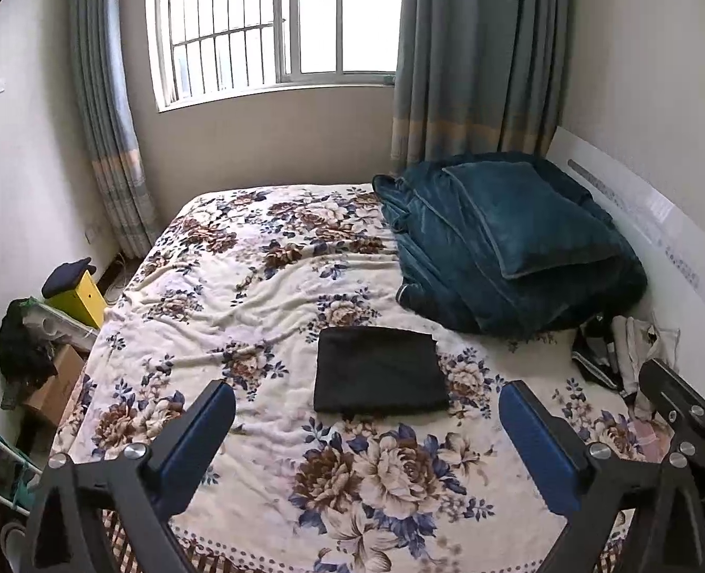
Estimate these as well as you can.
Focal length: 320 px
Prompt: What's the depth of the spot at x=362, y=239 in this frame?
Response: 1.25 m

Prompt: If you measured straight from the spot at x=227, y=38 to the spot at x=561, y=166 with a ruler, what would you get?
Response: 2.06 m

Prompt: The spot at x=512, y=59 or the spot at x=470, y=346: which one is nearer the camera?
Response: The spot at x=470, y=346

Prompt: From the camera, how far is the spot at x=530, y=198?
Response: 0.94 m

